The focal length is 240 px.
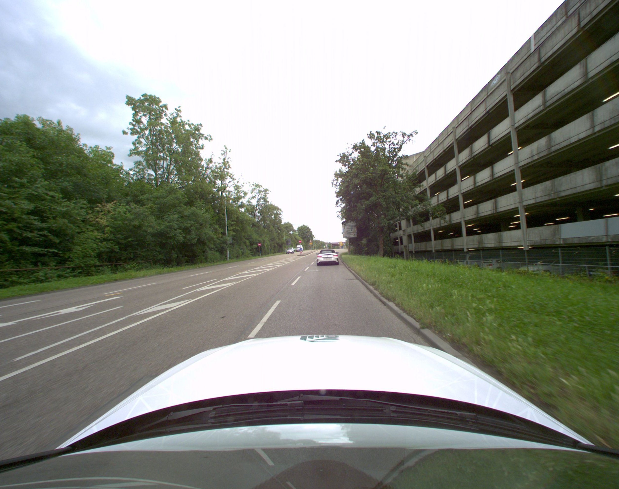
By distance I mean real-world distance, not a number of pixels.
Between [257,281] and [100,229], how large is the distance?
41.7ft

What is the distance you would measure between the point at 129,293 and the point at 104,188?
42.0 ft

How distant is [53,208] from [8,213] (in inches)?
61.7

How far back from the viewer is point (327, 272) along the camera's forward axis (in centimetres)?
1443

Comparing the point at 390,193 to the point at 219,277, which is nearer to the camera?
the point at 219,277

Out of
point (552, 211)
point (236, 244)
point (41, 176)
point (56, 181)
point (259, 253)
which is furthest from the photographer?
point (259, 253)

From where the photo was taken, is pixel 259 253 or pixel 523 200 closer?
pixel 523 200

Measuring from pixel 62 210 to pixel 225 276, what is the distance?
30.6 feet

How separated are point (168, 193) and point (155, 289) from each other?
14.1m

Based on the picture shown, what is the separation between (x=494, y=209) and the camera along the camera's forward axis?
19828 mm

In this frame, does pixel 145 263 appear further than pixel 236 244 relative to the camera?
No

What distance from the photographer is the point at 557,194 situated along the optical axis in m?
14.3

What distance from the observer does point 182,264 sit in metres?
24.1

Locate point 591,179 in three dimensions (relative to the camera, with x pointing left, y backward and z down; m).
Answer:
(-15.23, -12.41, -3.47)

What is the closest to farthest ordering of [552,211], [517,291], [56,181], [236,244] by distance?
[517,291] < [56,181] < [552,211] < [236,244]

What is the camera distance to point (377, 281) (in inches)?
315

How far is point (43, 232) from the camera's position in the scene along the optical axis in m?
13.6

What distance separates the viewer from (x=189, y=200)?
27454 mm

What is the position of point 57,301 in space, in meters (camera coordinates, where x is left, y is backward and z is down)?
(8.70, -8.52, 1.96)

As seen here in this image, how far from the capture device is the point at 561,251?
1454cm

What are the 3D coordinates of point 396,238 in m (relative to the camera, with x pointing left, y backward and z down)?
(-18.26, -49.14, -1.28)

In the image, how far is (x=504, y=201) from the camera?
61.4 feet

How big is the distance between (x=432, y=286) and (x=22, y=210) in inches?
724
